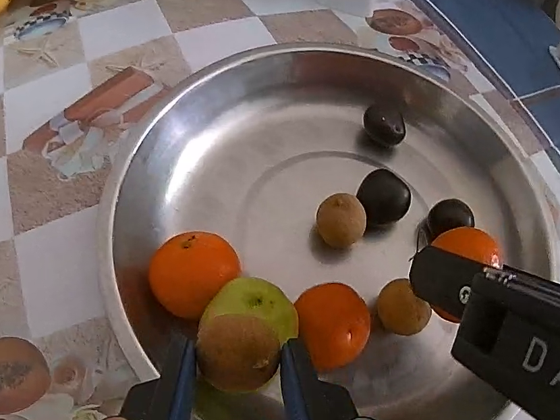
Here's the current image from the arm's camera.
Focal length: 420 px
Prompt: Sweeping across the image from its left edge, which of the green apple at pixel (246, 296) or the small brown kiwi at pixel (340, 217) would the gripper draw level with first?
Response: the green apple

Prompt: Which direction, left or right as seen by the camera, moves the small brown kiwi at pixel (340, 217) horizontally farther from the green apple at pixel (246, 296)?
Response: right

